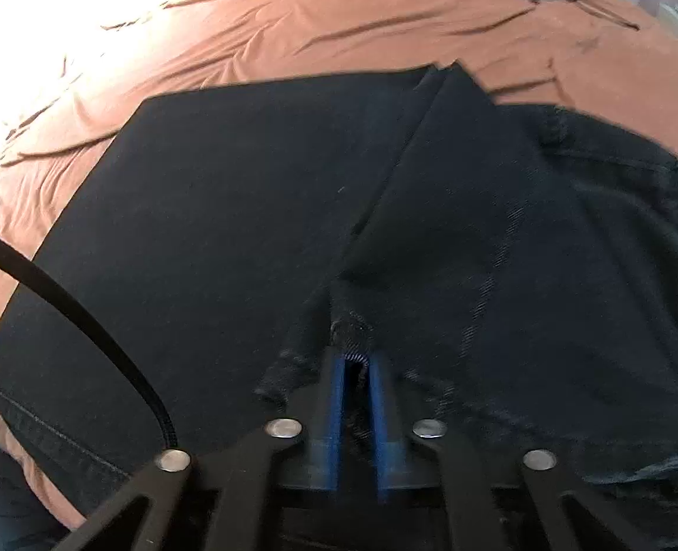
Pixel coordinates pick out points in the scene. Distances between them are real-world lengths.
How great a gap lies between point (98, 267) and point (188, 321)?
8.1 cm

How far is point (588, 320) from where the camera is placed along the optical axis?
0.453 feet

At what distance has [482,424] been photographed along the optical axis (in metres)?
0.123

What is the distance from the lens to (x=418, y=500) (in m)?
0.061

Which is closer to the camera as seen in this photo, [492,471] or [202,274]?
[492,471]

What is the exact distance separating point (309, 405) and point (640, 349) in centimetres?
15.3

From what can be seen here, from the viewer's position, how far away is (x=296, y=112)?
0.746 ft

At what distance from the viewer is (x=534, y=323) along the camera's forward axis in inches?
5.57

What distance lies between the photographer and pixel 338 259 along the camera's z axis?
6.60 inches

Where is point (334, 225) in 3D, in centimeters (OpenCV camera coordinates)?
(-0.2, -2.4, 17.9)

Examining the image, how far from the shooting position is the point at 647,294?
0.138 meters

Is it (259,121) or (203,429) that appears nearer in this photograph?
(203,429)

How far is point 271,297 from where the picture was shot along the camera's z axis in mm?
164

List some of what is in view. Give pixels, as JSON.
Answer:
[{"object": "orange-brown blanket", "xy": [335, 17]}]

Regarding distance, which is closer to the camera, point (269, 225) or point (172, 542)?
point (172, 542)

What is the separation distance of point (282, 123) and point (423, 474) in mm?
218

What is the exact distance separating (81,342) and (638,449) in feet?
0.912

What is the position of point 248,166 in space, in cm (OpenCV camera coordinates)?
(-5.4, -6.4, 20.8)
